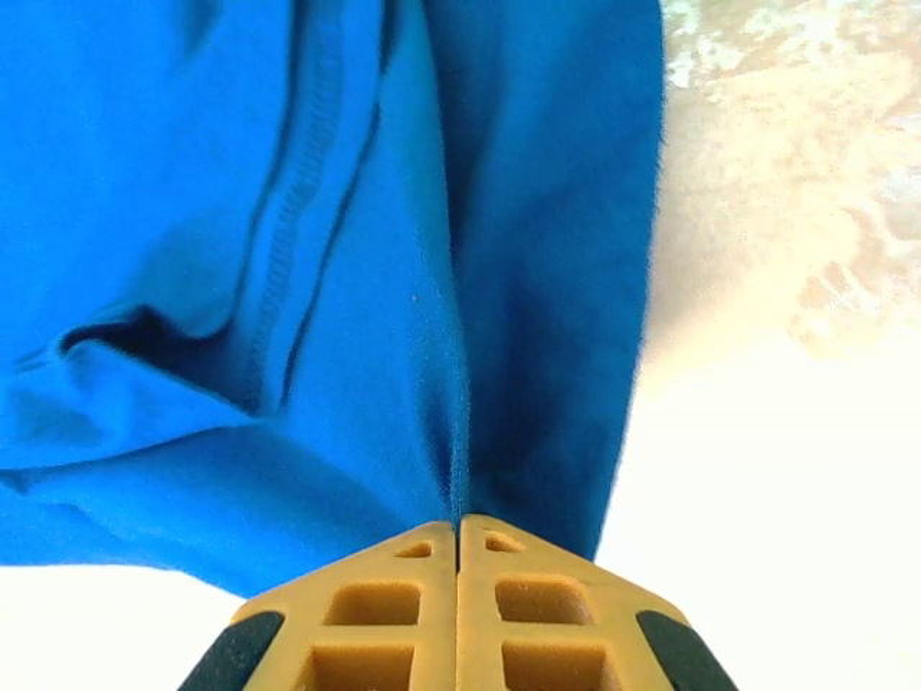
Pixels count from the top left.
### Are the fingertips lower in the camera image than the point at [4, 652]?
No.

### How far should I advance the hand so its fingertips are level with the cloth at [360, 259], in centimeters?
8.2 cm.

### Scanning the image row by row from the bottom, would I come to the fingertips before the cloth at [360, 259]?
Yes.

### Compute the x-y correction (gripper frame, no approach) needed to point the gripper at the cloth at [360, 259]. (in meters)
Left by 0.029 m, up by 0.022 m.

